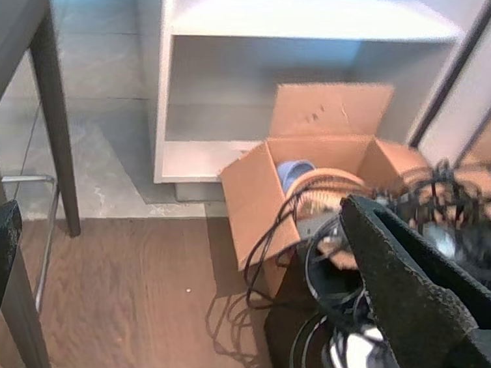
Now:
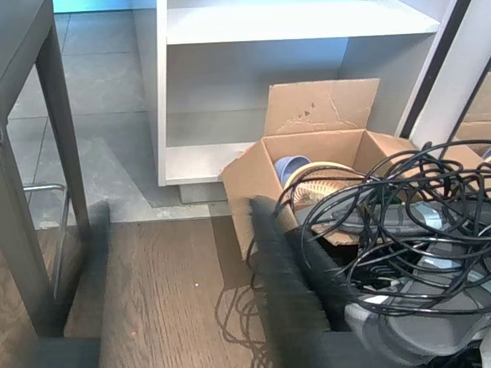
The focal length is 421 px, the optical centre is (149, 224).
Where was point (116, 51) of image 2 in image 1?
[115, 32]
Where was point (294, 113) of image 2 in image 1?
[301, 116]
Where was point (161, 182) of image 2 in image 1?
[156, 179]
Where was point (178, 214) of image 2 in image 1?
[172, 212]
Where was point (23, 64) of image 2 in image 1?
[10, 57]
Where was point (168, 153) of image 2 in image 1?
[166, 148]
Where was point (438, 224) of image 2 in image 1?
[451, 251]
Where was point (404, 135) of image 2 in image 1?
[414, 145]
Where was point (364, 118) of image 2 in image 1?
[374, 126]
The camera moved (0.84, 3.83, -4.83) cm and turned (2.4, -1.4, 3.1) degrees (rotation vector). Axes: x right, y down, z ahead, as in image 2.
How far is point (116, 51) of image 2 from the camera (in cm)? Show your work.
Same point in image 1: (115, 32)
Lens distortion: small
Corrected for the turn = (115, 32) rotated by (-2.4, 1.4, -3.1) degrees = (116, 55)
Parallax in y = 55 - 51 = 4 px, too small to triangulate
Estimated depth ≈ 191.6 cm
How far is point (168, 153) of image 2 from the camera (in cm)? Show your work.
Same point in image 1: (166, 148)
Lens distortion: small
Corrected for the turn = (166, 148) rotated by (-2.4, 1.4, -3.1) degrees = (173, 165)
Parallax in y = 165 - 153 = 12 px
Pixels from centre = 165 - 224 = -59 px
Depth = (focal length · move down - pixels from centre · move ahead) / parallax = (421 · 3.83 - (-59) · (-4.83)) / 12 = (1612.43 - 284.97) / 12 = 1327.46 / 12 = 110.6 cm
